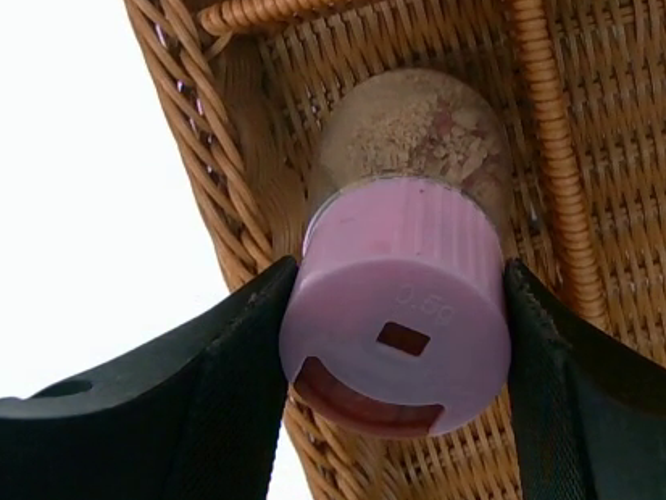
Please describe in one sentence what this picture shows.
Two dark gripper fingers grasp the pink lid of a clear container holding a crumbly, beige substance, above a woven brown wicker basket against a white background.
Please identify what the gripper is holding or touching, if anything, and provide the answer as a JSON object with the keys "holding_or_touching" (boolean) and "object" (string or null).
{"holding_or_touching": true, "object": "clear shaker-style container with a pink lid"}
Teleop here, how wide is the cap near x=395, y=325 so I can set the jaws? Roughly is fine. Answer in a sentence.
The width across the cap near x=395, y=325 works out to 4 cm.
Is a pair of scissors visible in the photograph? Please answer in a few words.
No, no scissors are visible.
